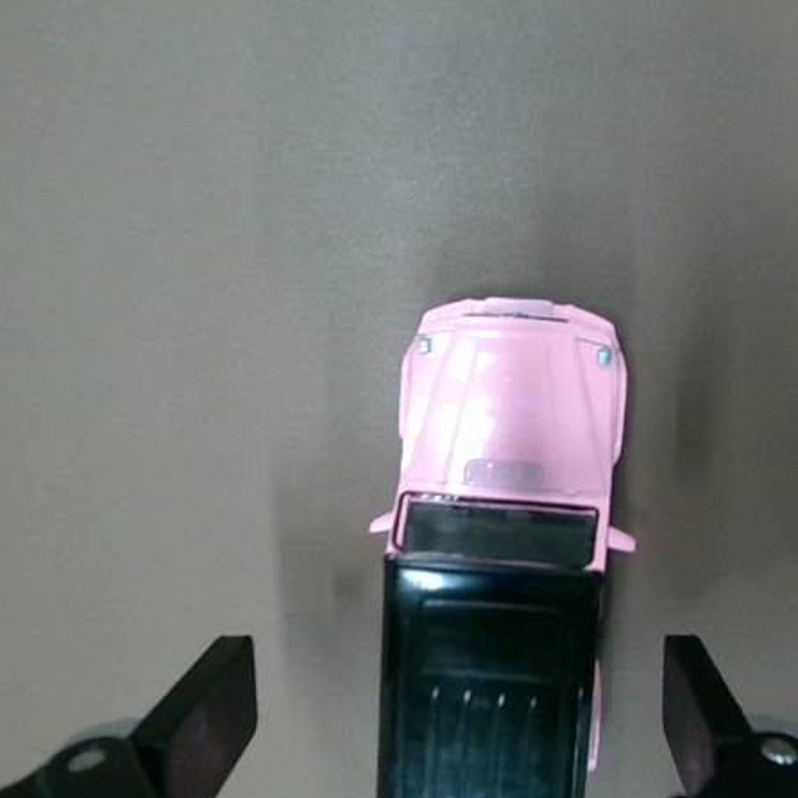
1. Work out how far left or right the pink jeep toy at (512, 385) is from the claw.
1.2 cm to the right
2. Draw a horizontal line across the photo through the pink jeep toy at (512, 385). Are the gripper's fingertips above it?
no
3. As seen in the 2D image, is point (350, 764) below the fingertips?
yes
